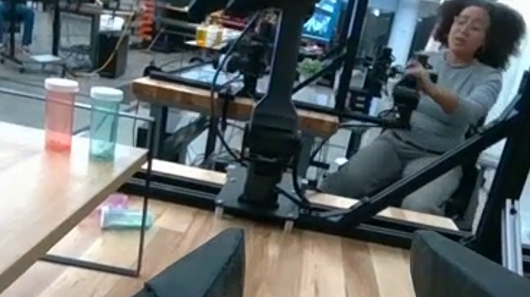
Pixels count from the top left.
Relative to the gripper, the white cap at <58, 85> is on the left.
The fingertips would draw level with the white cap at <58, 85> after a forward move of 12 in.
